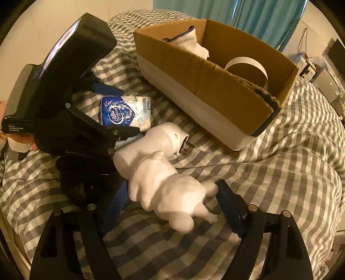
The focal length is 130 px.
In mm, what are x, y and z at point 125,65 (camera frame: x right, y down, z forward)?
(-95, -171, 242)

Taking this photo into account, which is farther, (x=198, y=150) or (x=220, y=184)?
(x=198, y=150)

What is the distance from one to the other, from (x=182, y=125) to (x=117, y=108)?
104 millimetres

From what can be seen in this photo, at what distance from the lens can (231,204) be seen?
0.266ft

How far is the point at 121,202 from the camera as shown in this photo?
0.301ft

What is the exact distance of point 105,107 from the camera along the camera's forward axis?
18.1 centimetres

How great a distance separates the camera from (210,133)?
0.601ft

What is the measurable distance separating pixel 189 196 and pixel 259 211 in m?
0.06

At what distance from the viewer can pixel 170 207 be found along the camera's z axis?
0.09 meters

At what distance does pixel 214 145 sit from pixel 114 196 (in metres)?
0.15

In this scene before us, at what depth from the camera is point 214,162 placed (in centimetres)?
18.3

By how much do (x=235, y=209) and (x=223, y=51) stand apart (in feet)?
1.00

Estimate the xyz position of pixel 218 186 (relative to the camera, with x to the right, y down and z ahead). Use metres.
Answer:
(0.043, 0.038, 0.106)

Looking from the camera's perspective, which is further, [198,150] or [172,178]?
[198,150]

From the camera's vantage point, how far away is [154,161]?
11.1 centimetres

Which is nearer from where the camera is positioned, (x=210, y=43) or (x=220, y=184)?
(x=220, y=184)

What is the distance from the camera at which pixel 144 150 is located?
0.412 ft
